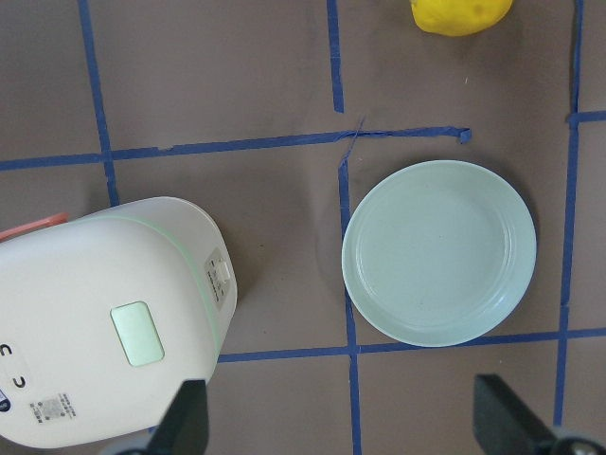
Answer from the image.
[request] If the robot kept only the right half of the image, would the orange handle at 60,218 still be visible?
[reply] no
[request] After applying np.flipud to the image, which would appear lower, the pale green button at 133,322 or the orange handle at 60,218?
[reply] the orange handle
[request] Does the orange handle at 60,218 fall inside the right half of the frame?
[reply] no
